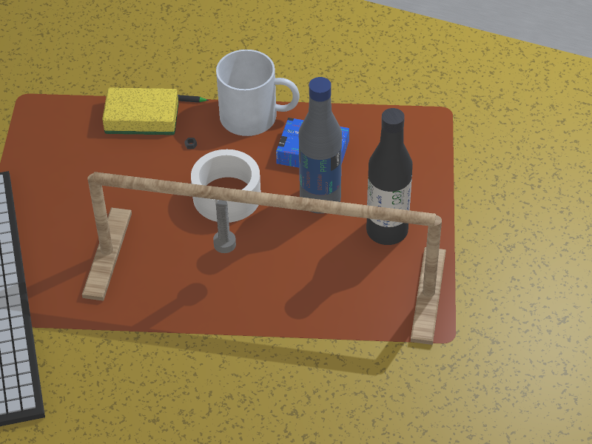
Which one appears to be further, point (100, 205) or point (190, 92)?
point (190, 92)

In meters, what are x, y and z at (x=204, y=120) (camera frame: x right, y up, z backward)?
(-0.140, 0.154, -2.259)

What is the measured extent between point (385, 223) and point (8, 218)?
0.539 m

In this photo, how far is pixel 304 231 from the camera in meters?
2.114

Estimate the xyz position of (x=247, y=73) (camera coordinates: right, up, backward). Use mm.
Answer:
(-74, 226, -2254)

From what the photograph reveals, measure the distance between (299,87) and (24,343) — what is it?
0.618 meters

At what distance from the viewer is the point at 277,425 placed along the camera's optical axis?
1907 mm

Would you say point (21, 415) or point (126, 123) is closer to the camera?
point (21, 415)

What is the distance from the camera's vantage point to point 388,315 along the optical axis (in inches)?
79.40

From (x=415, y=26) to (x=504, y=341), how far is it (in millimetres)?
631

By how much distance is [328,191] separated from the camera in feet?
6.895

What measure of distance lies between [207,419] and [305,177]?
38.5 cm

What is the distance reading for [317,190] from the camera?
209.8cm

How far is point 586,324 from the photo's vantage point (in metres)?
2.003

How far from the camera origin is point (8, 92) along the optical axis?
230.5 cm

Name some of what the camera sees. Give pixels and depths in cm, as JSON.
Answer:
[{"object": "mug", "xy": [251, 103], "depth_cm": 218.5}]

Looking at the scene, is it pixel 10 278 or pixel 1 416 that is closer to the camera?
pixel 1 416

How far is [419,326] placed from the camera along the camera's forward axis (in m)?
1.989
